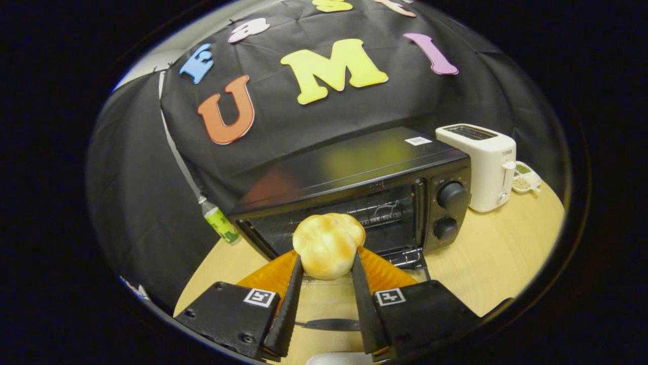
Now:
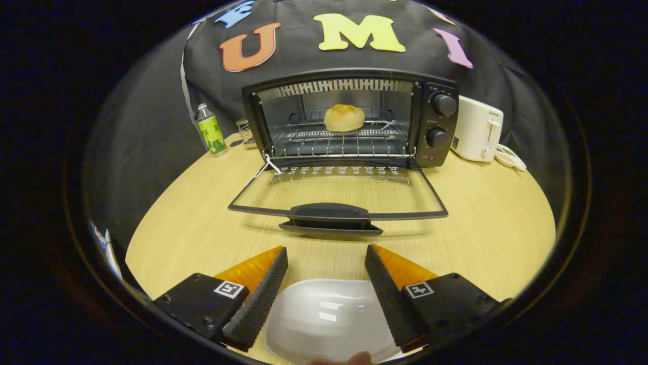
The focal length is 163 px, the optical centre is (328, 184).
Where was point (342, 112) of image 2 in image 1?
[339, 221]
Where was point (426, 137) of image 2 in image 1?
[433, 233]
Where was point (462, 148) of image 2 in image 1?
[478, 201]
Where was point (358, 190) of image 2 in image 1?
hidden
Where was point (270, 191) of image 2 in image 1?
hidden
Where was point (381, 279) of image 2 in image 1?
on the gripper
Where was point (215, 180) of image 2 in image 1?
[239, 275]
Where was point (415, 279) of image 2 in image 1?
on the gripper
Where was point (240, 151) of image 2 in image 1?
hidden
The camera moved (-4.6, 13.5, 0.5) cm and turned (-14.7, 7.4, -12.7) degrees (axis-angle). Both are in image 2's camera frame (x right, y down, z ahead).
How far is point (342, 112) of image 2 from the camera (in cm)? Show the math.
Same point in image 1: (339, 221)
Lens distortion: too large to triangulate
Depth by eye: about 24.3 cm
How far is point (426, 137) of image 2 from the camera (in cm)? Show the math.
Same point in image 1: (433, 233)
Lens distortion: too large to triangulate
Depth by eye: about 20.6 cm
